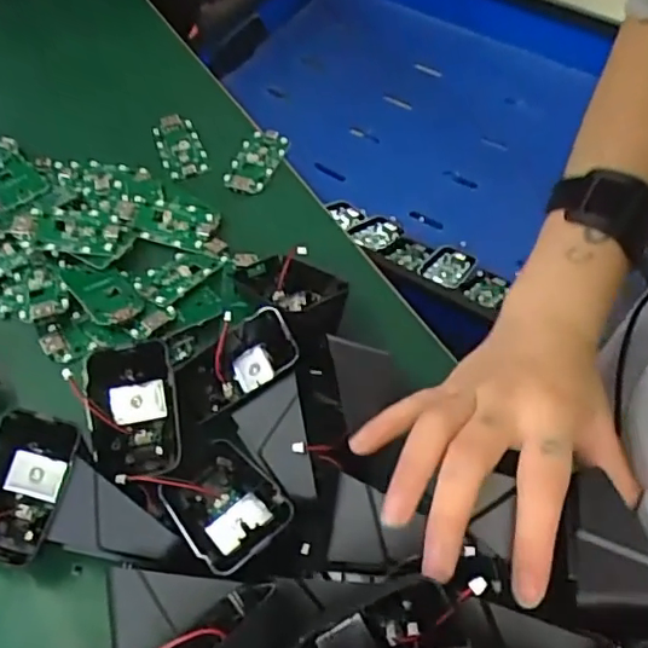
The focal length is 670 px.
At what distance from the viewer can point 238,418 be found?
1.101ft

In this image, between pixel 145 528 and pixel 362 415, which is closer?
pixel 145 528

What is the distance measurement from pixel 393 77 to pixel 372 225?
0.278 m

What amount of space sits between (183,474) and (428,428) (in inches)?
5.22

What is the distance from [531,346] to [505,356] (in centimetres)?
1.8

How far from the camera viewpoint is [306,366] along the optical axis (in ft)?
1.225

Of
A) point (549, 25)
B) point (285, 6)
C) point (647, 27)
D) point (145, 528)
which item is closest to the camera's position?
point (145, 528)

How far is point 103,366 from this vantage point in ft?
1.148

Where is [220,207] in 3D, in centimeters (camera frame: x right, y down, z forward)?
(-7.0, -7.9, 45.5)

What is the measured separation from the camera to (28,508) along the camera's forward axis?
13.00 inches

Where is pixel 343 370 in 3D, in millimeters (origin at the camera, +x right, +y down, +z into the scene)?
(10, 24, 339)

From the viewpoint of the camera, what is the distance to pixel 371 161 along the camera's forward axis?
83.6 cm

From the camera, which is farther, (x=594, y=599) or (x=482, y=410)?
(x=482, y=410)

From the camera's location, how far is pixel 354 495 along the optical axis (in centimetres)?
30.0

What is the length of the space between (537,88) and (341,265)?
588 millimetres

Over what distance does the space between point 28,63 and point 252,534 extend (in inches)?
21.34

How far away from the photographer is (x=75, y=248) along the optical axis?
42.5 centimetres

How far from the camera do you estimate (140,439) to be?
1.152 feet

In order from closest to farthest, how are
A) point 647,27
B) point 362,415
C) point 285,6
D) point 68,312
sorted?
point 362,415 → point 647,27 → point 68,312 → point 285,6

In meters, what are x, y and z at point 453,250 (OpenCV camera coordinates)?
(0.138, -0.078, 0.714)

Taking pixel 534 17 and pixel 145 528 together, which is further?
pixel 534 17

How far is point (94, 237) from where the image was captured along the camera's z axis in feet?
1.406

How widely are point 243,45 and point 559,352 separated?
76.7 centimetres
